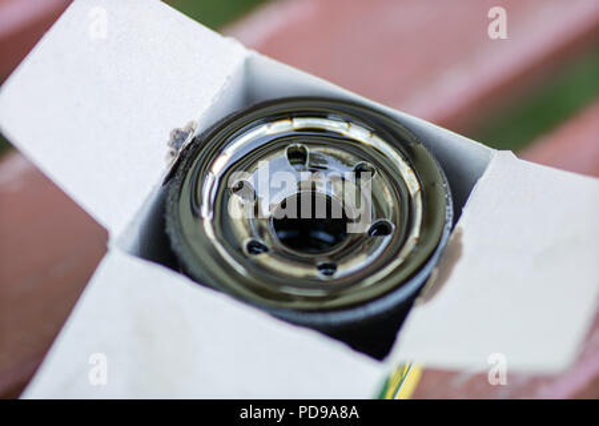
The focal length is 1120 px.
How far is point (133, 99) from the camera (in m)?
0.293
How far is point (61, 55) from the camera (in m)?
0.295
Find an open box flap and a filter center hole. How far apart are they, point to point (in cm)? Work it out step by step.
Open box flap: at (189, 346), depth ≈ 26.2 cm
Filter center hole: at (310, 222), depth ≈ 31.1 cm
Gap in the image plane ≈ 4.1 cm
Depth gap = 31.1 - 26.2 = 4.9 cm
Distance = √(gap in the image plane² + depth gap²) = √(4.1² + 4.9²) = 6.4 cm
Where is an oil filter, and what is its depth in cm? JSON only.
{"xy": [312, 214], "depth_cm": 30.8}
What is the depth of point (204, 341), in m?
0.261
